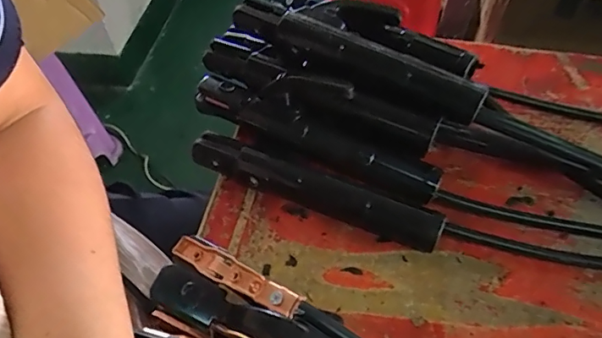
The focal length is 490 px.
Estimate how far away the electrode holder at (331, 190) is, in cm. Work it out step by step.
Edges: (192, 146), (439, 236)
Real size ≈ 19.5 cm
Apparent size = sqrt((439 - 192)^2 + (236 - 146)^2) = 263 px
Distance = focal length * real size / apparent size = 490 * 19.5 / 263 = 36.3 cm
